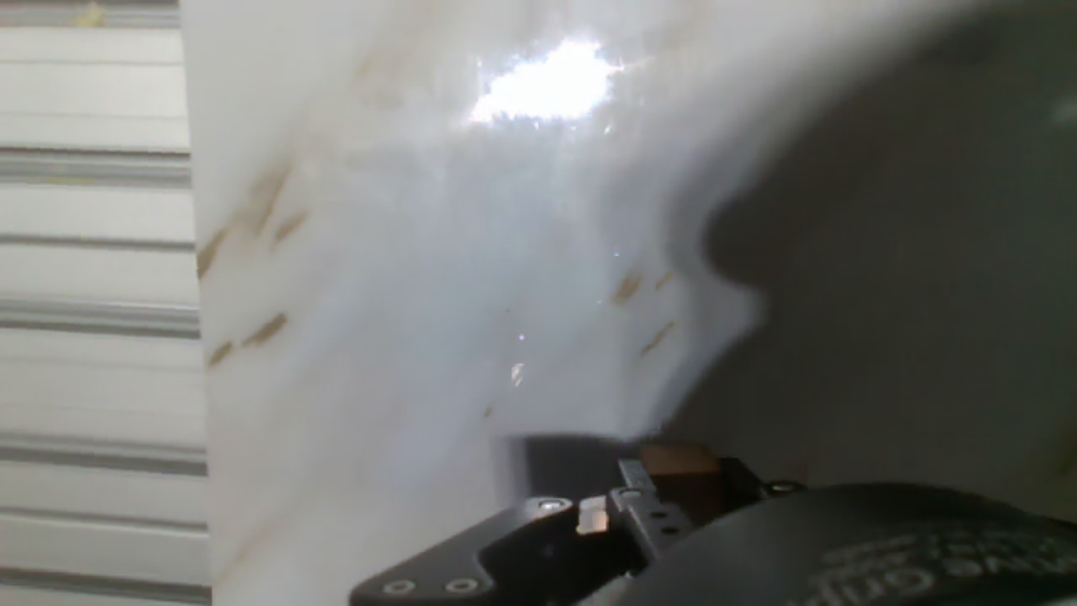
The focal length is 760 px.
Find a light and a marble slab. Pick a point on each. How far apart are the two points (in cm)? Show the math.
Light: pixel (556, 86), depth ≈ 20.7 cm
Marble slab: pixel (477, 159), depth ≈ 21.2 cm
Offset across the image ≈ 2.9 cm
Depth offset = 21.2 - 20.7 = 0.5 cm
Distance = √(offset across the image² + depth offset²) = √(2.9² + 0.5²) = 2.9 cm
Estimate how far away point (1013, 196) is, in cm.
20.2
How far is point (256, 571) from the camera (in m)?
0.24
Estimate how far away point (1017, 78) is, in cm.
19.6
